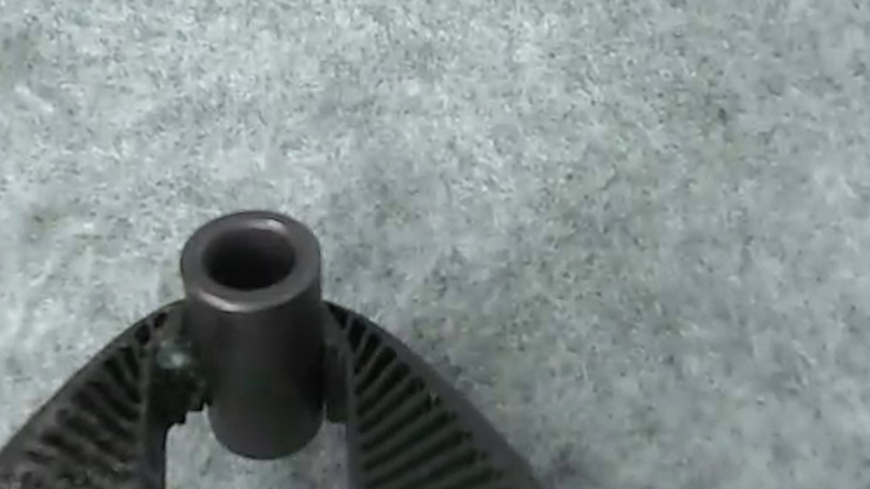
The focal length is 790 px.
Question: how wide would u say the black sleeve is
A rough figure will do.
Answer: 2 cm

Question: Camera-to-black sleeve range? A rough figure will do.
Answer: 10 cm

